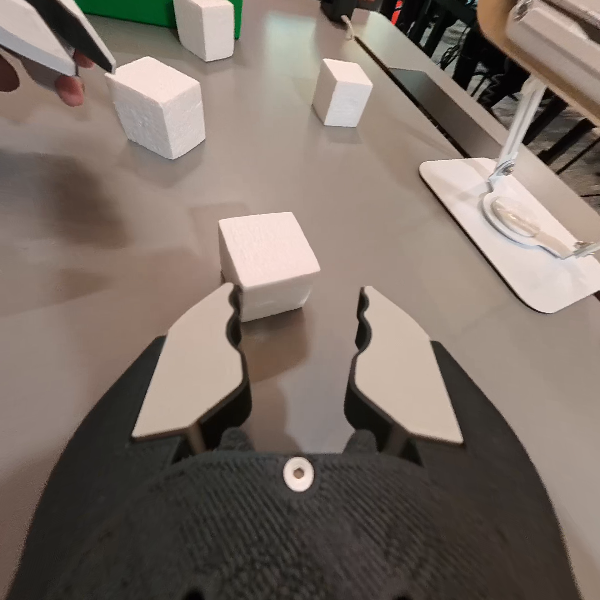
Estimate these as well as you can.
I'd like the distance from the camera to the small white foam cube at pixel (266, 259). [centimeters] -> 14.4
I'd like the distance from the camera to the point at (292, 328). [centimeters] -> 18.3
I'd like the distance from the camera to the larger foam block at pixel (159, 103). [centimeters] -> 19.0
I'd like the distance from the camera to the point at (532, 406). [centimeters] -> 19.8
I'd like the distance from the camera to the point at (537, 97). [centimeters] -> 24.3
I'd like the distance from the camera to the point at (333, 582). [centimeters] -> 3.8
